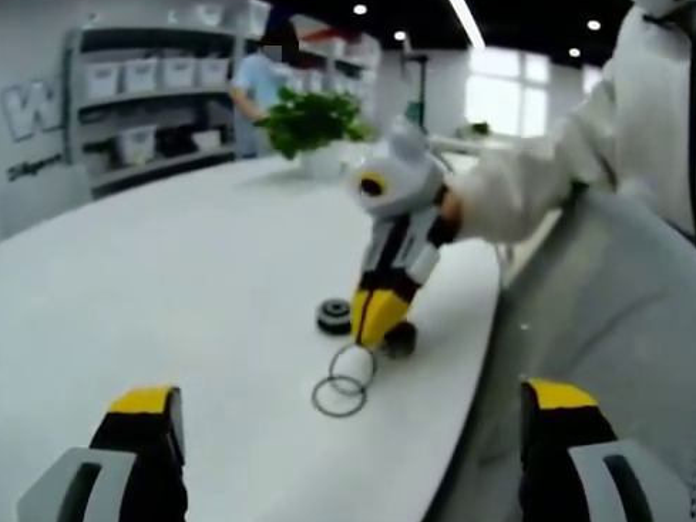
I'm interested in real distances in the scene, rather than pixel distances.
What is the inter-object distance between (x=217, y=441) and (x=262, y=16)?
322.8 cm

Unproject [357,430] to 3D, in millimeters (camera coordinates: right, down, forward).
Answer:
(8, 129, 205)

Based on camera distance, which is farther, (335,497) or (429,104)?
(429,104)

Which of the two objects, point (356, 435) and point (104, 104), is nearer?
point (356, 435)

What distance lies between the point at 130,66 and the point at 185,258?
2.015m

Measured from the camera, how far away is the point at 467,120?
4.283 metres

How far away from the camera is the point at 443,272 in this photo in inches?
16.70

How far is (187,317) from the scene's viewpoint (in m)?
0.312

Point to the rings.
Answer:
[342,383]

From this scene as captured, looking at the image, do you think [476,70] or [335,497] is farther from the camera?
[476,70]

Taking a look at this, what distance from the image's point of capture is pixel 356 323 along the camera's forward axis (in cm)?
24.8

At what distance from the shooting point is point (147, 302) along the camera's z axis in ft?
1.082

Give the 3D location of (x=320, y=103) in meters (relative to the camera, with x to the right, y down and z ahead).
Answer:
(-0.083, -0.483, 0.836)

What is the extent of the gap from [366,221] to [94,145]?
255.5cm

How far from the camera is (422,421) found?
0.694ft

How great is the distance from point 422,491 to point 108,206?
1.035 metres

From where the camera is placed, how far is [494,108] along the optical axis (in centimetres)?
399.3

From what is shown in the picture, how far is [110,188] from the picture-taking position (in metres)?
1.907
